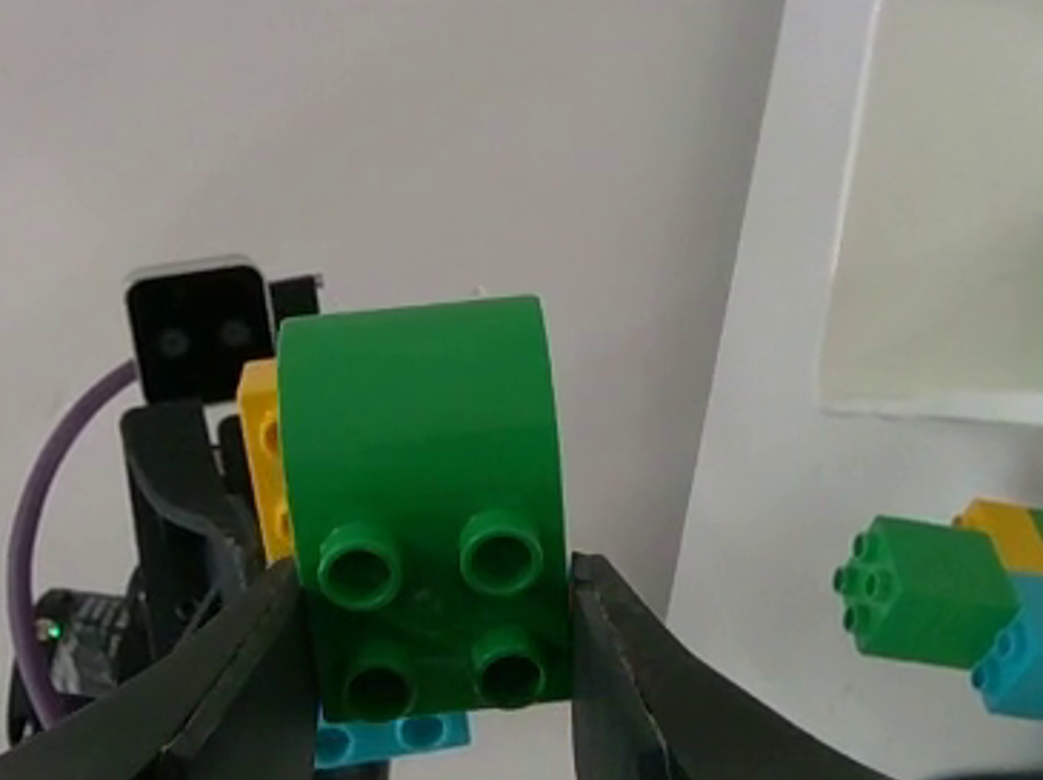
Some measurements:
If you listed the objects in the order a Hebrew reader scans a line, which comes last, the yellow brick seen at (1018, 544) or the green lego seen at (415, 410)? The green lego.
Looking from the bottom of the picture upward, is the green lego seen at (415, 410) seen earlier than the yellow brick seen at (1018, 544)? No.
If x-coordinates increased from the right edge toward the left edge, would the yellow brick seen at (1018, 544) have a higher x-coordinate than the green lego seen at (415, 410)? No.
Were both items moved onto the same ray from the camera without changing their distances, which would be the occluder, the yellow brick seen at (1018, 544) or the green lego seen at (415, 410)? The green lego.
